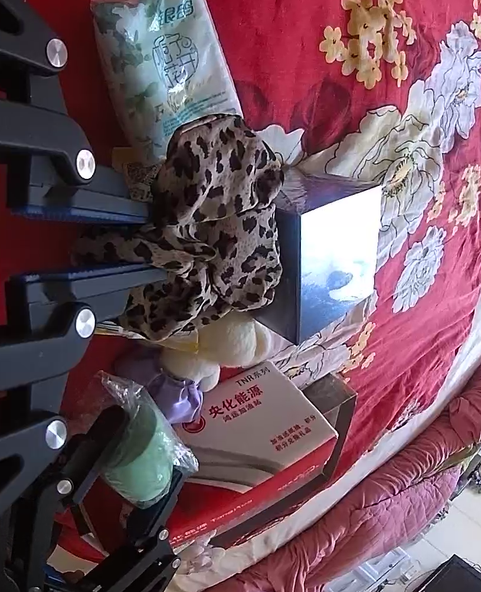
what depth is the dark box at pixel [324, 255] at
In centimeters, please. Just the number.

17.5

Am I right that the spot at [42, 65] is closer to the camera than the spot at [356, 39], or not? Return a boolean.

true

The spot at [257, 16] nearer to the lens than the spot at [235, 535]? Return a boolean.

true

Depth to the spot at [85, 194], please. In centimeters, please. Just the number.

7.8

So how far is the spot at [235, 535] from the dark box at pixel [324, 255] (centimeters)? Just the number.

43.6

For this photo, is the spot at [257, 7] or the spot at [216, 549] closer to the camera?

spot at [257, 7]

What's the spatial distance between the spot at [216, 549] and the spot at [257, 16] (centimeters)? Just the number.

49.5

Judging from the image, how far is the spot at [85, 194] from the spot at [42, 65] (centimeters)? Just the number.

3.2

